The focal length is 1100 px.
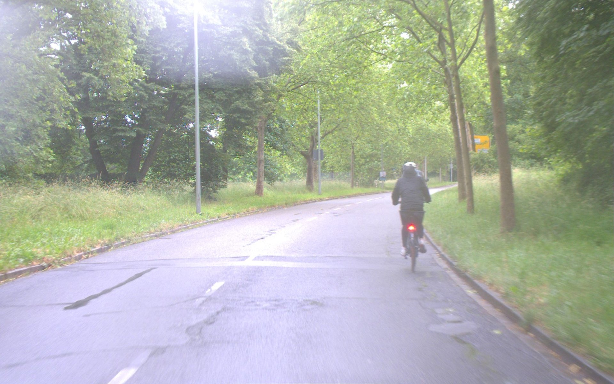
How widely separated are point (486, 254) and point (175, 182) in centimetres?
3879

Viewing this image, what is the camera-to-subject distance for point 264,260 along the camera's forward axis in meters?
19.9

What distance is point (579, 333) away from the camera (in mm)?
9327

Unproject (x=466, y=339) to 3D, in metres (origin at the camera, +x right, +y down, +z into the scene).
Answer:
(1.59, 1.48, 10.79)

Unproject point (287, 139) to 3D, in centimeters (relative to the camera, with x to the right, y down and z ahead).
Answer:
(-117, -331, 7554)

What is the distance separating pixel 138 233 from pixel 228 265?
8115 millimetres

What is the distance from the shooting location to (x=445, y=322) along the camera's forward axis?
39.3 feet

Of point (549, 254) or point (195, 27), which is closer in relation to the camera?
point (549, 254)

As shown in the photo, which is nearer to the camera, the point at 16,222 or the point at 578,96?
the point at 16,222

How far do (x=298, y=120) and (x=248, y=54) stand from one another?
20616 millimetres

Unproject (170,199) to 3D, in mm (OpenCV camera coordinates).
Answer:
(-5585, 490, 45576)

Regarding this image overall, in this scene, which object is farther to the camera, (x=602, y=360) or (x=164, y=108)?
(x=164, y=108)

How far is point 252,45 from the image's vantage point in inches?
1923

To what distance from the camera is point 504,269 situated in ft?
51.3

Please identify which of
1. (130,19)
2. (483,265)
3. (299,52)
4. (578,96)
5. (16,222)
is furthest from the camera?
(299,52)

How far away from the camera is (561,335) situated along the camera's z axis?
387 inches

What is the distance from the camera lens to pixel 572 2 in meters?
27.3

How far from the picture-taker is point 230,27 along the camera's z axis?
160 feet

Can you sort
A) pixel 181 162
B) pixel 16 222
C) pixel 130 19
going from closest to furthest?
pixel 16 222
pixel 130 19
pixel 181 162

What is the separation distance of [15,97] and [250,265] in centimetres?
2195

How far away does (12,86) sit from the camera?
34902 millimetres

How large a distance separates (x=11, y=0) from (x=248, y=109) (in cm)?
1216

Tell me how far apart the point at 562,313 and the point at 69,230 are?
17.8 metres
